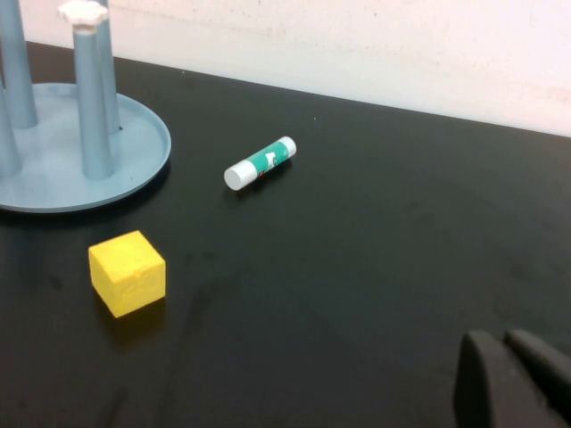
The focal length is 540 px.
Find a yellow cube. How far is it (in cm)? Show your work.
Position in the image: (128, 272)
Edges: (113, 238), (143, 307)
Span in the image = √((143 − 113)² + (307 − 238)²) = 75 px
Physical span ≈ 4.8 cm
Depth = focal length × physical span ÷ span in the image = 540 × 4.8 ÷ 75 = 34.6 cm
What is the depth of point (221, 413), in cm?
30.3
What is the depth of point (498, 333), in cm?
38.5
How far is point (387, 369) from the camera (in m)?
0.34
